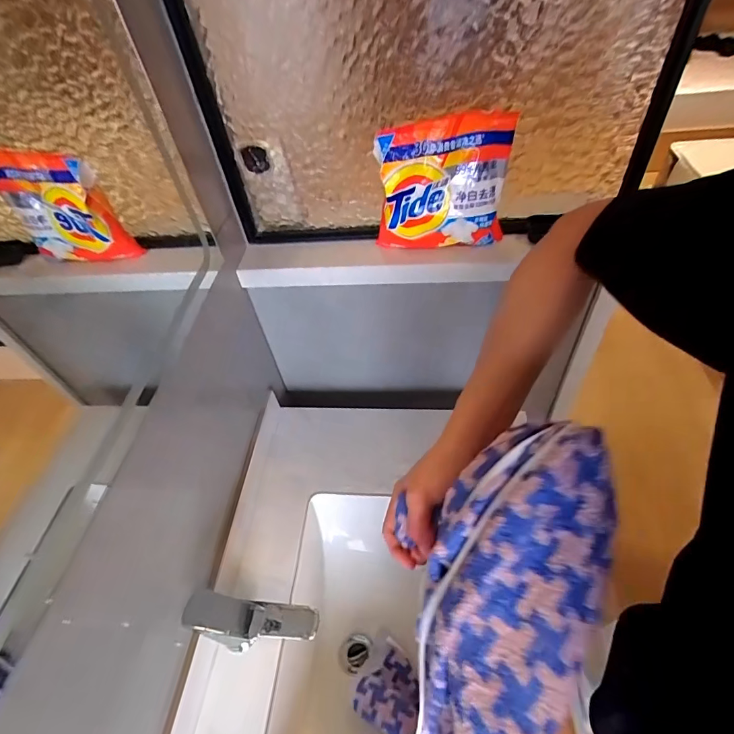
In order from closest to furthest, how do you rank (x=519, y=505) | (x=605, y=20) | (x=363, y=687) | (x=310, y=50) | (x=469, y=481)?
1. (x=519, y=505)
2. (x=469, y=481)
3. (x=605, y=20)
4. (x=310, y=50)
5. (x=363, y=687)

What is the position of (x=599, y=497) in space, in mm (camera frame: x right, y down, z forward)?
(166, 93, 304)

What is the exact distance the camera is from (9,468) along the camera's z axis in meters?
1.97

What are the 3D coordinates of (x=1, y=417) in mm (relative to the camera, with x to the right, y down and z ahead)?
(-1683, 234, 1961)

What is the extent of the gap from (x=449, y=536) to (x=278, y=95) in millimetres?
563

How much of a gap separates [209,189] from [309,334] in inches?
11.44

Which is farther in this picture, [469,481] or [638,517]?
[638,517]

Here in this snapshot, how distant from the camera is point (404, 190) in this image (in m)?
0.59

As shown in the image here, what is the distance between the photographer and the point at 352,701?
63.6 centimetres

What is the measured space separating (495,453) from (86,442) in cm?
84.6

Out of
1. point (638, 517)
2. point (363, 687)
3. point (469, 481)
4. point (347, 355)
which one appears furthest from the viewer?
point (638, 517)

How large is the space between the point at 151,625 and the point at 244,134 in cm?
72.0

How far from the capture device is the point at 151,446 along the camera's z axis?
89.2cm

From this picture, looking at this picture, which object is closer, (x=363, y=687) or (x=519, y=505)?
(x=519, y=505)

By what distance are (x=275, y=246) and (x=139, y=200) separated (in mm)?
227

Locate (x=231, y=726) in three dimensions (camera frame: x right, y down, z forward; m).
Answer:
(-0.175, 0.466, 0.551)

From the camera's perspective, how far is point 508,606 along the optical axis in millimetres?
285

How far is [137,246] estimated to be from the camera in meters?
0.73

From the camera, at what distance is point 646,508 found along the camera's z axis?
1.34 m

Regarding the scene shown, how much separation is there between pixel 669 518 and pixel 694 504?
8.6 cm

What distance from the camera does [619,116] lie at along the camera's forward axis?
532 mm

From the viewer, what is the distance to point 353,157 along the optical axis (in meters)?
0.62

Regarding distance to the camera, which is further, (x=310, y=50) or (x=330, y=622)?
(x=330, y=622)
